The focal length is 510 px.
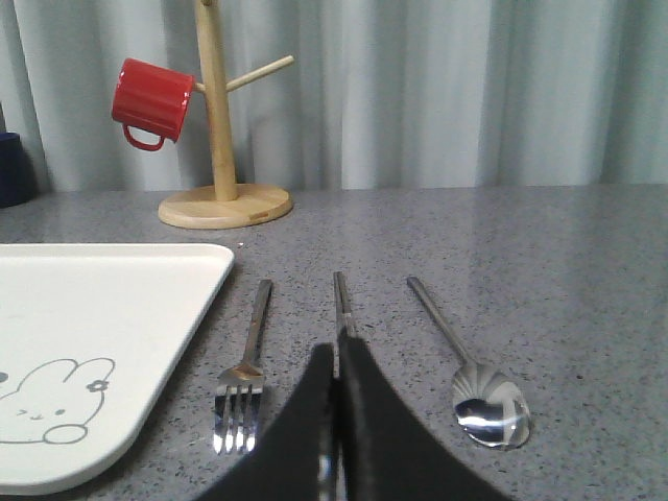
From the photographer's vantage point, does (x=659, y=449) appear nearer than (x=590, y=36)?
Yes

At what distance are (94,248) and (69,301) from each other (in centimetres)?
8.4

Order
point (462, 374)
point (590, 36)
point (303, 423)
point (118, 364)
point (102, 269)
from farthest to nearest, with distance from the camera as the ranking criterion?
point (590, 36) → point (102, 269) → point (118, 364) → point (462, 374) → point (303, 423)

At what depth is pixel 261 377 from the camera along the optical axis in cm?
26.7

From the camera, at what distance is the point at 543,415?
0.258m

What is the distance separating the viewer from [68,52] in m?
0.636

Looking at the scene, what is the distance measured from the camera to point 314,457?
0.071 meters

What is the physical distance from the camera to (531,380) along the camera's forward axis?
285 millimetres

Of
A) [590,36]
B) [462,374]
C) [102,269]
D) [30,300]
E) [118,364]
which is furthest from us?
[590,36]

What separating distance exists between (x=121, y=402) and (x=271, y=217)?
305mm

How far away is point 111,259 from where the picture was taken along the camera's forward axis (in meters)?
0.450

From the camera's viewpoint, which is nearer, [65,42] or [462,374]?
[462,374]

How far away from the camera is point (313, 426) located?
0.260 ft

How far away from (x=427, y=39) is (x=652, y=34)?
10.30 inches

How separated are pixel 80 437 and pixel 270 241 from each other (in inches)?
10.67

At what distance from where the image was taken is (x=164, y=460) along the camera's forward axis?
0.769ft

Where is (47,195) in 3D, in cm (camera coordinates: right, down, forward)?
(-36.1, -5.5, 66.1)

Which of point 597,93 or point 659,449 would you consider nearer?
point 659,449

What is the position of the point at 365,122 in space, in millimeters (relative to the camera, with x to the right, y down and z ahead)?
(43, -143, 636)

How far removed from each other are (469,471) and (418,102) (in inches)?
24.09

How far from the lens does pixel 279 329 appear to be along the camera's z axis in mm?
340

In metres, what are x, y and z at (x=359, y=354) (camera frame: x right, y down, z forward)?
(0.006, 0.023, 0.104)

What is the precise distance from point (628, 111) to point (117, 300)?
619 mm
